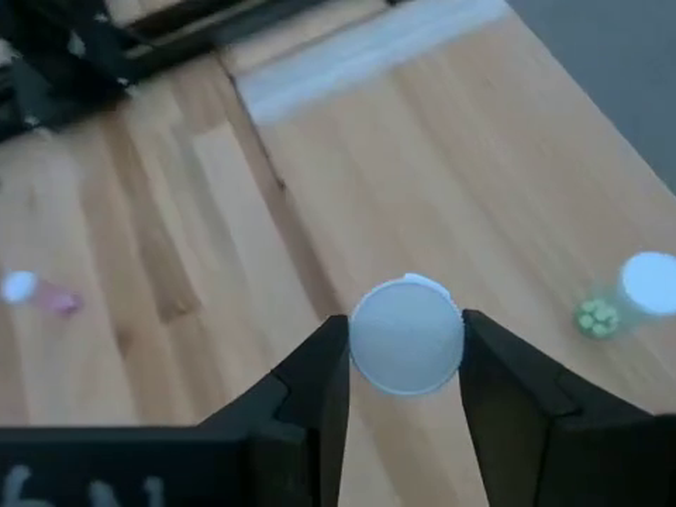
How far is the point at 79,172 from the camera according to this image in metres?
0.496

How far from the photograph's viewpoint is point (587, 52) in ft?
4.911

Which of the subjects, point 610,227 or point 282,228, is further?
point 282,228

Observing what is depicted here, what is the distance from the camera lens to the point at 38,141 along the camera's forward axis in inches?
20.44

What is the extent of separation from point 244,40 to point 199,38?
0.051 meters

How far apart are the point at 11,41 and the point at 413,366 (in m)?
0.533

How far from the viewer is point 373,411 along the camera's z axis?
0.366 metres

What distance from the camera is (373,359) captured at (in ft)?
0.338

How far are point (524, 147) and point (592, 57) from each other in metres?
1.538

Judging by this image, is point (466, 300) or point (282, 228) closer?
point (466, 300)

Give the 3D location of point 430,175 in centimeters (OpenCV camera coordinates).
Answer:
(5.6, -4.7, 27.5)

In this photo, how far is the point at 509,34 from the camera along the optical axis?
1.009ft

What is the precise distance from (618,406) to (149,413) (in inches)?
15.82

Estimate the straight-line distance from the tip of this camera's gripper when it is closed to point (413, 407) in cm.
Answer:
13.4

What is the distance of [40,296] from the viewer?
40.9 centimetres

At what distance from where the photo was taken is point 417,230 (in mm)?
263

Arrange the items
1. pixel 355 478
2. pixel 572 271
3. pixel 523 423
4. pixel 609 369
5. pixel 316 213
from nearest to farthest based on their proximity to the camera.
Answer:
pixel 523 423, pixel 609 369, pixel 572 271, pixel 316 213, pixel 355 478

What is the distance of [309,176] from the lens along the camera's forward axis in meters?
0.285

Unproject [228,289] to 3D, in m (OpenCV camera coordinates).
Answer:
(-0.100, 0.033, 0.425)

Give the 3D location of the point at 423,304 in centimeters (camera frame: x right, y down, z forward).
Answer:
(1.9, 1.1, 10.1)

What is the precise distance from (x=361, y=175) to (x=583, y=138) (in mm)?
138

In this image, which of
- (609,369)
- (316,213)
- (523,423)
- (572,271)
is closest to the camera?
(523,423)

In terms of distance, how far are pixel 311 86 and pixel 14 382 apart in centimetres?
37.3

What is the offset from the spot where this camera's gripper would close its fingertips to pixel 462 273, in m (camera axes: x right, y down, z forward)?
(0.054, -0.007, 0.142)

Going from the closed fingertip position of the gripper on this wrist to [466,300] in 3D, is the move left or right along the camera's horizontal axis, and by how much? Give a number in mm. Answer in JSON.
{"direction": "right", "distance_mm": 55}

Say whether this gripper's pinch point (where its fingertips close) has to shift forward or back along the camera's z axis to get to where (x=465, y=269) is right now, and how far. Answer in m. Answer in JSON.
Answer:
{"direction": "forward", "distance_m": 0.143}

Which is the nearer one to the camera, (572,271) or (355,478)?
(572,271)
